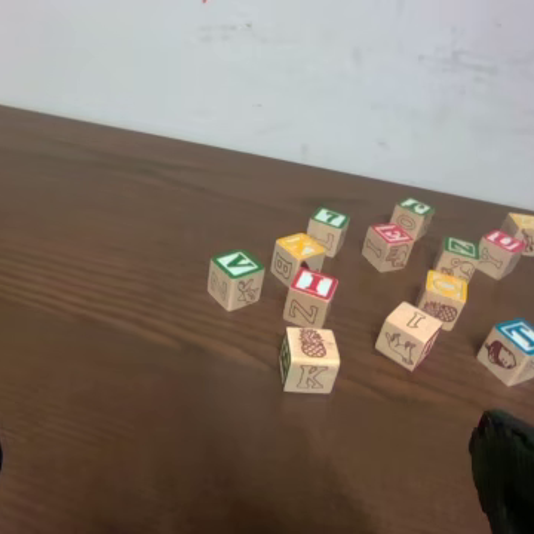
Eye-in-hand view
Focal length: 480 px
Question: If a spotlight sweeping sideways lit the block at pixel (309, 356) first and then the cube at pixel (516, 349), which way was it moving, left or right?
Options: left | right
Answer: right

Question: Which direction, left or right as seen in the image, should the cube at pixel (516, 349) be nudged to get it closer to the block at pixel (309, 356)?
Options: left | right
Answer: left

